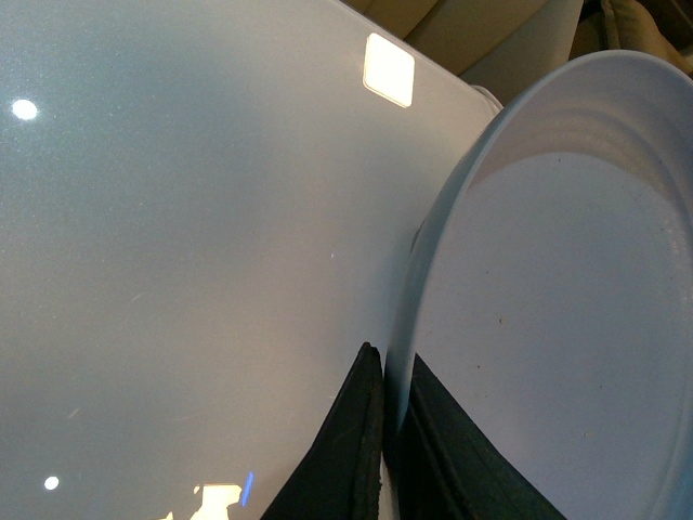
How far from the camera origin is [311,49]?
0.513 metres

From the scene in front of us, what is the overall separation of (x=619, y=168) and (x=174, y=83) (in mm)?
385

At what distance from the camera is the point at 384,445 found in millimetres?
86

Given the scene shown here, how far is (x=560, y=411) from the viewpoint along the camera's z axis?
0.146 meters

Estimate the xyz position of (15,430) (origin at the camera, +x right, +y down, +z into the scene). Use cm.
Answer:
(-22.1, 11.0, 28.7)

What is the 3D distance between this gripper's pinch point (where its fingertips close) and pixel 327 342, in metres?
0.342

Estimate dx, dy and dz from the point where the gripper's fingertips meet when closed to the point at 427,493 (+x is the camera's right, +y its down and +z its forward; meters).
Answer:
(0.004, 0.015, -0.033)

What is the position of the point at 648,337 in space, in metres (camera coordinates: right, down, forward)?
(0.122, 0.029, 0.172)

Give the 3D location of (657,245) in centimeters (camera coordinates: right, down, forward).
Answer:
(12.7, -0.8, 17.3)

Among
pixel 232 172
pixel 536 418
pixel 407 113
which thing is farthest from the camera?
pixel 407 113

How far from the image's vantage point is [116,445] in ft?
1.040

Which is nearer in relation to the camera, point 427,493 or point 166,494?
point 427,493

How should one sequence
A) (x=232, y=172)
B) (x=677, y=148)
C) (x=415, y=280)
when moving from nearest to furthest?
(x=415, y=280) → (x=677, y=148) → (x=232, y=172)

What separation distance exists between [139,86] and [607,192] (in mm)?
387

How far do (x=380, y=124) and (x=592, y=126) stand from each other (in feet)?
1.416

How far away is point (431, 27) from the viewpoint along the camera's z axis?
29.86 inches

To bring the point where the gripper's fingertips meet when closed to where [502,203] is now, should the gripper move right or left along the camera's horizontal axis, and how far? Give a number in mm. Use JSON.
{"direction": "right", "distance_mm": 38}

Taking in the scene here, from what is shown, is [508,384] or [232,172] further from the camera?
[232,172]

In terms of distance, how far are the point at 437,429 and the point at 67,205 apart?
355 mm

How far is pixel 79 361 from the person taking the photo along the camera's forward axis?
314mm

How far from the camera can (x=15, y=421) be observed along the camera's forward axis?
288 mm

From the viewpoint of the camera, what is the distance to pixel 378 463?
6.7cm

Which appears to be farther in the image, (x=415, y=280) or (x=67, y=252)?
(x=67, y=252)

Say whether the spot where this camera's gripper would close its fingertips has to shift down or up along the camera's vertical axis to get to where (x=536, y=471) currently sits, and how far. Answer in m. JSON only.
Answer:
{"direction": "down", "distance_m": 0.046}

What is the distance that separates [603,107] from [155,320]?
0.333m

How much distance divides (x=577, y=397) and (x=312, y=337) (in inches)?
11.90

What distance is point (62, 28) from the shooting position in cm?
35.8
